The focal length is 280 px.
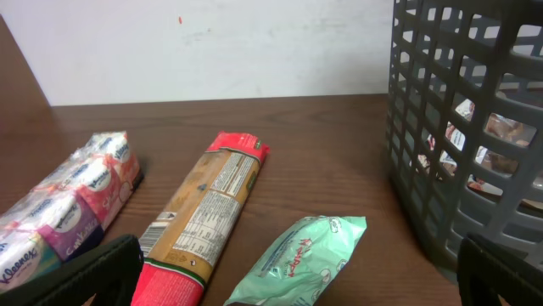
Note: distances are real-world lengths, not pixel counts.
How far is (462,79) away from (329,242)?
0.160 m

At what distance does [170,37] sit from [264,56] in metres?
0.191

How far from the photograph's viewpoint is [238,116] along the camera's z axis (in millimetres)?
551

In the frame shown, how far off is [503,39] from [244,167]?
283 millimetres

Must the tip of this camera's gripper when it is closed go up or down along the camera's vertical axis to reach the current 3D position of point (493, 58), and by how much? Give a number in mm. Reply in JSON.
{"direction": "up", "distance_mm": 84}

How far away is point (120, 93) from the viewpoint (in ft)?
2.039

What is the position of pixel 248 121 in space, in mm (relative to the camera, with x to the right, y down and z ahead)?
(-48, -62, 528)

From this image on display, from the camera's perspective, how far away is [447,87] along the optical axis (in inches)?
7.37

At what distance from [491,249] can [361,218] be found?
200 mm

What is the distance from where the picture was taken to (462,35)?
0.542 ft

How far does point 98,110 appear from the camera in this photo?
613mm

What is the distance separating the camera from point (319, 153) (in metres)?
0.429

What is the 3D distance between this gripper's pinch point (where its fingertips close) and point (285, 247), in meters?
0.143

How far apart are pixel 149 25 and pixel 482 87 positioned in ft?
1.869

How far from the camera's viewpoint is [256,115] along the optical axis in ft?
1.794

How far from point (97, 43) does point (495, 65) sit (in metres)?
0.661

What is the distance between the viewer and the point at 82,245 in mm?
279

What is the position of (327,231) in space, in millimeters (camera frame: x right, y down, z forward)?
(49, 70, 248)

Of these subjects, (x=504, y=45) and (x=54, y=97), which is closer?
(x=504, y=45)

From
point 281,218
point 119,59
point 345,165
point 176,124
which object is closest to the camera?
point 281,218

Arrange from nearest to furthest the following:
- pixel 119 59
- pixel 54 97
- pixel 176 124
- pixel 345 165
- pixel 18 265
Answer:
pixel 18 265
pixel 345 165
pixel 176 124
pixel 119 59
pixel 54 97

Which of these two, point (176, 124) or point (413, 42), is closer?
point (413, 42)

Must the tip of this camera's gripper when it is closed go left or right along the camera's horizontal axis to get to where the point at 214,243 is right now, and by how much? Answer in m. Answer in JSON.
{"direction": "left", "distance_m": 0.057}

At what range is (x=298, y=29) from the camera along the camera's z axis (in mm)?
534

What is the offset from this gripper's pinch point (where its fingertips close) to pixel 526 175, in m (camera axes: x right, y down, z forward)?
(0.139, -0.022, 0.053)

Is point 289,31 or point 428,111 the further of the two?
point 289,31

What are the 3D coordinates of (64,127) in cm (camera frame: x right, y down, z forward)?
(-42.0, -5.2, 55.0)
